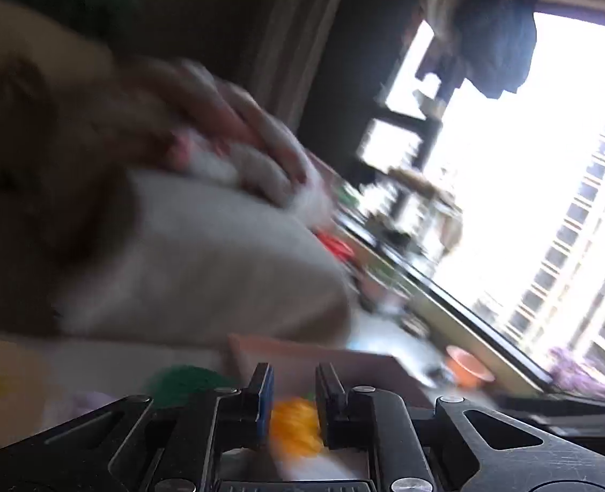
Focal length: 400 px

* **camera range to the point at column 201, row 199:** 42.3 centimeters
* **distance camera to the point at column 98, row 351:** 31.6 centimeters
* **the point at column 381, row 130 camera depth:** 305.3 centimeters
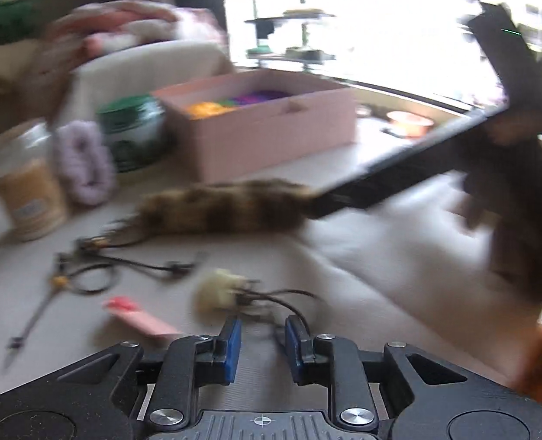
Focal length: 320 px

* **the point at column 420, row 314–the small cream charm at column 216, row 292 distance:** 11.9 centimeters
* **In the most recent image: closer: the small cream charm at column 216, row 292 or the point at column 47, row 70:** the small cream charm at column 216, row 292
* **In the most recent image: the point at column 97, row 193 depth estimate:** 28.2 centimeters
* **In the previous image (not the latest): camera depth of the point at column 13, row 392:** 13.8 centimeters
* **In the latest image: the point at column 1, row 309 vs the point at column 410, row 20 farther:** the point at column 410, row 20
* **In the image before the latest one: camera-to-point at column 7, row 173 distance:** 67.1 centimeters
